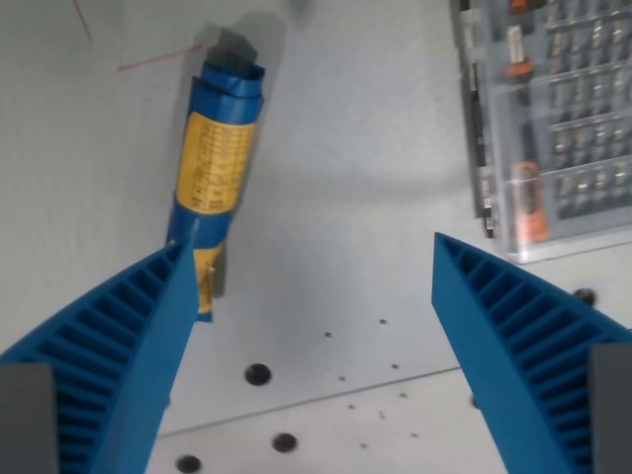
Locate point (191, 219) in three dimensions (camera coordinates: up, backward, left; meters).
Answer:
(0.012, -0.308, 0.066)

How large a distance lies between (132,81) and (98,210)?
78mm

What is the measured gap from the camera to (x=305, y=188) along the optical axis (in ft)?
1.112

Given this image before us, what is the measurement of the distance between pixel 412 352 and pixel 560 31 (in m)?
0.208

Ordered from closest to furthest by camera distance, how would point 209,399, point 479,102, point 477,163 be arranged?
point 479,102
point 477,163
point 209,399

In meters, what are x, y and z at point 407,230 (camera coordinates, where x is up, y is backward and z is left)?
(0.007, -0.352, -0.052)

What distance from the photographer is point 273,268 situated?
0.362 m

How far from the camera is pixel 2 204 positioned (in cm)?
33.9

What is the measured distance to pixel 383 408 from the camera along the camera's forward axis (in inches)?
16.20

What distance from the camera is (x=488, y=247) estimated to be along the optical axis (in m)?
0.359

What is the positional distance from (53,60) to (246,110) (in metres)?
0.106

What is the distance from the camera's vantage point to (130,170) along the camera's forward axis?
33.2cm

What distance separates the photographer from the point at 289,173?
335mm

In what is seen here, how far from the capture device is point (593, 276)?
1.208ft

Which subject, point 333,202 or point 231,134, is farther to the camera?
point 333,202

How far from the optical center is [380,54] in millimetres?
307

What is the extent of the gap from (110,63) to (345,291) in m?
0.184

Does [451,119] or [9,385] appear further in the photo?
[451,119]

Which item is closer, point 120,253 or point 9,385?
point 9,385

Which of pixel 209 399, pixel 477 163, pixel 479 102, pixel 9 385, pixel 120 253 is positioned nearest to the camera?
pixel 9 385

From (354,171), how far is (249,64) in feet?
0.268

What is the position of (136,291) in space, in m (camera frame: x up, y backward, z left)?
(-0.010, -0.122, 0.037)

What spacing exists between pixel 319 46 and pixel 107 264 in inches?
6.98
